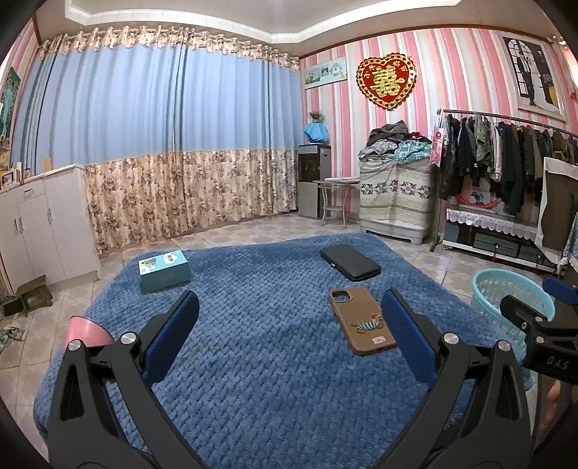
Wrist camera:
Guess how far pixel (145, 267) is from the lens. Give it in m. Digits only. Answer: 0.40
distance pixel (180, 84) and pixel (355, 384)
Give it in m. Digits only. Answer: 2.84
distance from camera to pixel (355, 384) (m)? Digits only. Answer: 0.20
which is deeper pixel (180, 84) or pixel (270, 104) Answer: pixel (270, 104)
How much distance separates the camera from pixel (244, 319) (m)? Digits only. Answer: 0.33
